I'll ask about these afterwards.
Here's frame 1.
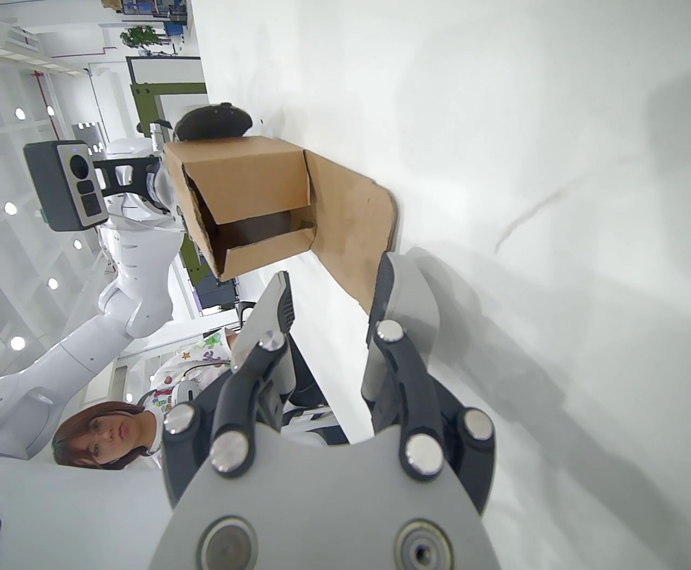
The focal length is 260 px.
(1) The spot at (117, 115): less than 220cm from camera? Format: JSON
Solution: {"estimate": false}
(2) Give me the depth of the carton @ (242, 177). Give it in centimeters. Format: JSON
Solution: {"estimate_cm": 15.3}
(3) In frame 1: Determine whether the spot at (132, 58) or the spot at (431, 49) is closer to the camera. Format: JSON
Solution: {"estimate": "spot at (431, 49)"}
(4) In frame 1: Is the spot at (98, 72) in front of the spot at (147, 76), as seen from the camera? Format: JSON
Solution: {"estimate": false}
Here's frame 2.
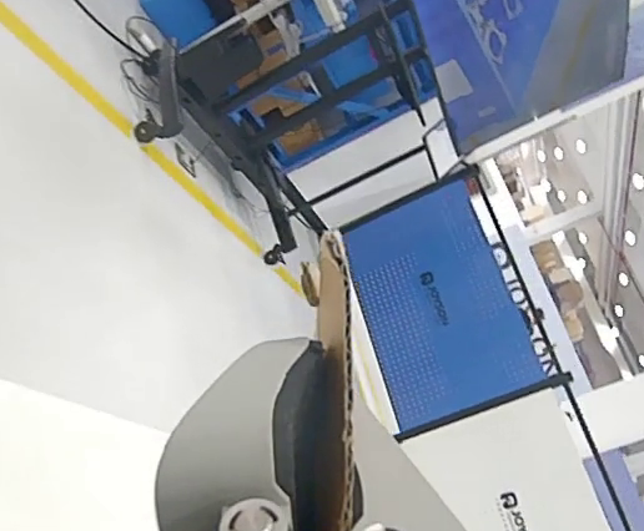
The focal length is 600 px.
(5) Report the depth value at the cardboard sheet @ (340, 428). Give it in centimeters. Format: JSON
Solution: {"estimate_cm": 10.4}
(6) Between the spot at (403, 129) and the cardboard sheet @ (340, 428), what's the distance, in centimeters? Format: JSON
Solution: {"estimate_cm": 361.7}
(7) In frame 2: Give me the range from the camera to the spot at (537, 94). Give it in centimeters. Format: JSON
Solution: {"estimate_cm": 279.8}
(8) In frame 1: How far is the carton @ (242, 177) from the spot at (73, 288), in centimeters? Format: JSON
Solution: {"estimate_cm": 651.8}
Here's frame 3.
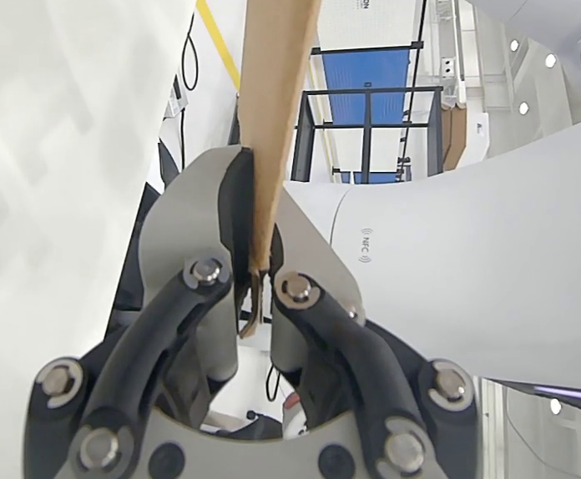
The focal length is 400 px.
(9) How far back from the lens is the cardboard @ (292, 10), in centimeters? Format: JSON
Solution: {"estimate_cm": 8.0}
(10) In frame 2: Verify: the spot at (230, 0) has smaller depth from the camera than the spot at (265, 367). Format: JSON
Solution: {"estimate": false}
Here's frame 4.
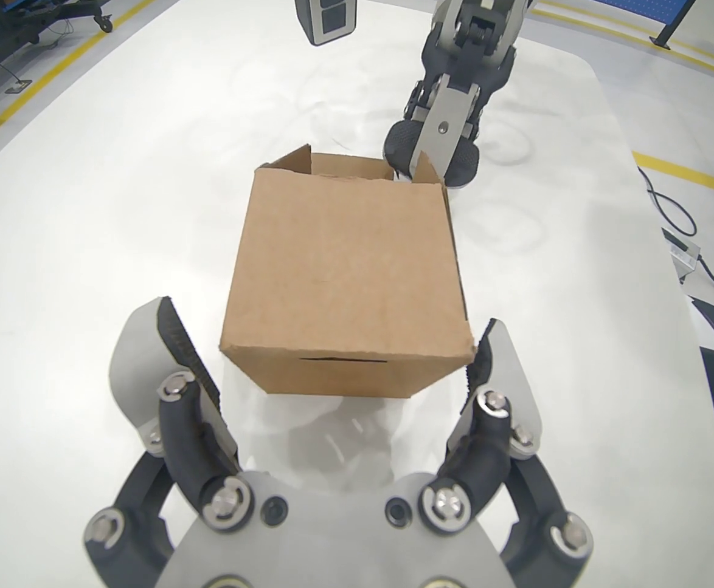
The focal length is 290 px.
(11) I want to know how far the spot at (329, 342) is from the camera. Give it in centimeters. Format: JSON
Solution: {"estimate_cm": 8.7}
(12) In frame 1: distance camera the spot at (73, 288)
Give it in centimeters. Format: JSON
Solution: {"estimate_cm": 440.1}
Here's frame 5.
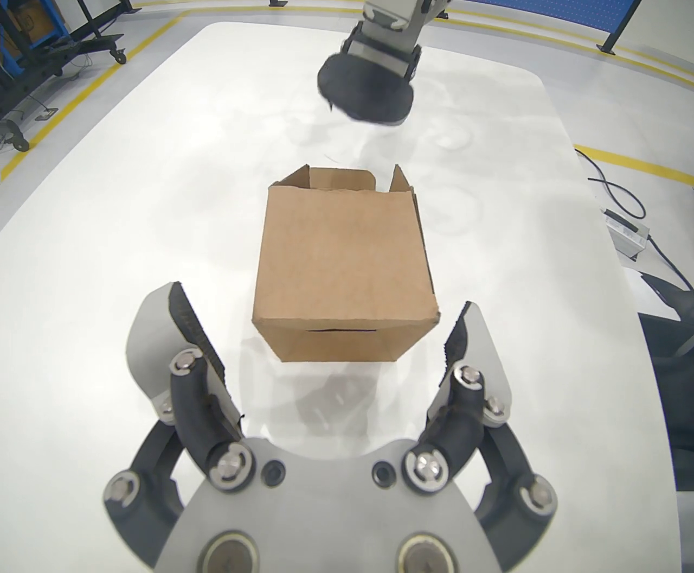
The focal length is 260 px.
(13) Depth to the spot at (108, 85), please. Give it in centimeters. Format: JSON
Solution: {"estimate_cm": 152.3}
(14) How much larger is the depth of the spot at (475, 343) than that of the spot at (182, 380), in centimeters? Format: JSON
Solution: {"estimate_cm": 2.4}
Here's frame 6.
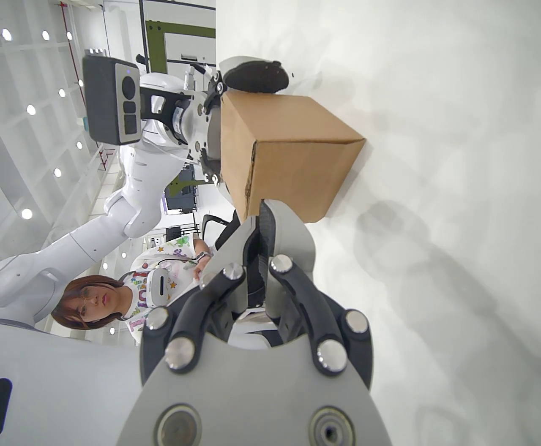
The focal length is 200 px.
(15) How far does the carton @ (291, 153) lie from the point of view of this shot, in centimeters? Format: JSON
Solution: {"estimate_cm": 12.2}
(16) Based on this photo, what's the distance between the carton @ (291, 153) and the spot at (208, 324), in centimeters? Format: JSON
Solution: {"estimate_cm": 9.8}
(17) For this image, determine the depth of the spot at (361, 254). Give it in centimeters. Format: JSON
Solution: {"estimate_cm": 15.1}
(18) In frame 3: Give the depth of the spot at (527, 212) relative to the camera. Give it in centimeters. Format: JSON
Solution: {"estimate_cm": 36.5}
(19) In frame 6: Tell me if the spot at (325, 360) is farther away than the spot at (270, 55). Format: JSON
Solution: {"estimate": false}
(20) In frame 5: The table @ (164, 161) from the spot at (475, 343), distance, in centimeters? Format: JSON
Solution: {"estimate_cm": 32.5}
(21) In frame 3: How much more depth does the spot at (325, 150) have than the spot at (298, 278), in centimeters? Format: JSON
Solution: {"estimate_cm": 381.7}
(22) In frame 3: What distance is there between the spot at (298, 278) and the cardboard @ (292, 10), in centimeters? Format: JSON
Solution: {"estimate_cm": 5.9}
